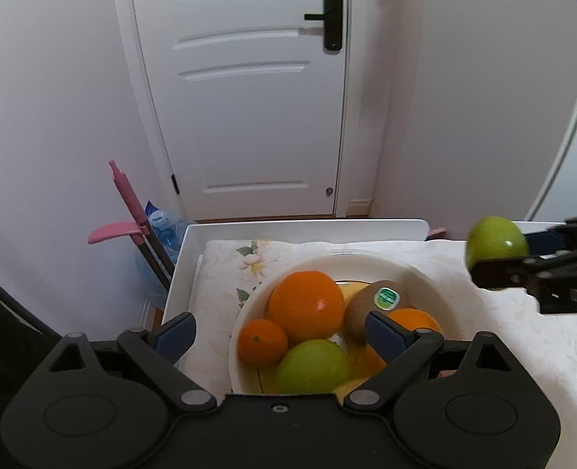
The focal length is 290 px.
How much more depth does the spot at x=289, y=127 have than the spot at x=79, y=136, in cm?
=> 47.5 cm, approximately.
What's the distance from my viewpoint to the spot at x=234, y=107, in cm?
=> It's 102.8 cm away.
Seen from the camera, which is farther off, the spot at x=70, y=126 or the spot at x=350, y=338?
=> The spot at x=70, y=126 is further.
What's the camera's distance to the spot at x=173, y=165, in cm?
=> That's 118.9 cm.
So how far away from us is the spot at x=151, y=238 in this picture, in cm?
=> Looks like 43.8 cm.
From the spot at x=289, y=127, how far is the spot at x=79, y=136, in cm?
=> That's roughly 77.9 cm.
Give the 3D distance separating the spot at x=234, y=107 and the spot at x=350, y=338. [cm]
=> It's about 102.3 cm.
